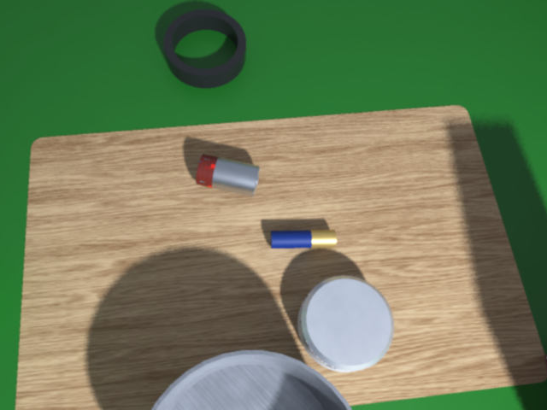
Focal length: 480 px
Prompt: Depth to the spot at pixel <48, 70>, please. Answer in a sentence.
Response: The spot at pixel <48, 70> sits about 0.551 meters away.

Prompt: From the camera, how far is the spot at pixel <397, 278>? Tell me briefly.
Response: Roughly 0.492 meters from the viewpoint.

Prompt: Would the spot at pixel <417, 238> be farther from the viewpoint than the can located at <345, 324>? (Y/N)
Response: Y

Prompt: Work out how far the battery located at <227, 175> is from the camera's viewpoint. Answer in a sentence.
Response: Its depth is about 0.484 meters.

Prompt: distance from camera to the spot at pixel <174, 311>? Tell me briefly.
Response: Approximately 0.462 meters.

